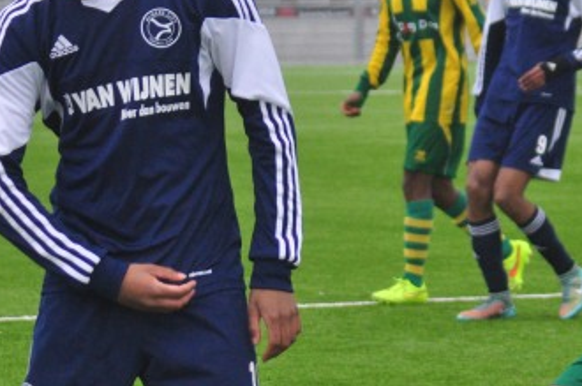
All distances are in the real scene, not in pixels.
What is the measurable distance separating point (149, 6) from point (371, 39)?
35.4m

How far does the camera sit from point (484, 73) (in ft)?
34.2

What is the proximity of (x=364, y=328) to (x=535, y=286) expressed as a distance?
185 cm

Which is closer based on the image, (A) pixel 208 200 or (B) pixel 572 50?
(A) pixel 208 200

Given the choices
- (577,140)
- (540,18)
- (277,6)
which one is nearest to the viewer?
(540,18)

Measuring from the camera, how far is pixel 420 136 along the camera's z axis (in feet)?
36.0

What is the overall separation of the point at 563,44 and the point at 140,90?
604 cm

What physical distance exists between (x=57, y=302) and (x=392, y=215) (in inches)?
402

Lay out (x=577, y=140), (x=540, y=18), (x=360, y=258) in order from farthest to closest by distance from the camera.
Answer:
(x=577, y=140)
(x=360, y=258)
(x=540, y=18)

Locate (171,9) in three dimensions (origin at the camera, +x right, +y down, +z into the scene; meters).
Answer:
(-0.26, -0.40, 4.50)

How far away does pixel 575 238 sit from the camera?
13309 millimetres

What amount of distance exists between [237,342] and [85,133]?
562 millimetres

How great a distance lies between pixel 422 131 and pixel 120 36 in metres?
6.60

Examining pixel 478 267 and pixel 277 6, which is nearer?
pixel 478 267

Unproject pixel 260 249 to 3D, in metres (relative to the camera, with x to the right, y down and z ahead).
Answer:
(-0.07, 0.12, 4.59)

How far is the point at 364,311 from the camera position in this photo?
10347mm

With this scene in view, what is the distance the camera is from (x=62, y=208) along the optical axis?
4588 millimetres

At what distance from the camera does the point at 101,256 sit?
173 inches

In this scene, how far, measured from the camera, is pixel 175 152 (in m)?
4.52

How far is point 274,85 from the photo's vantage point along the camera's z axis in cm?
457

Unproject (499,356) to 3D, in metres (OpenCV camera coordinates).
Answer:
(0.91, 0.72, 9.02)

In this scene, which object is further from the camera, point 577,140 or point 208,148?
point 577,140

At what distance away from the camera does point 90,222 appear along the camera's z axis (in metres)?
4.52
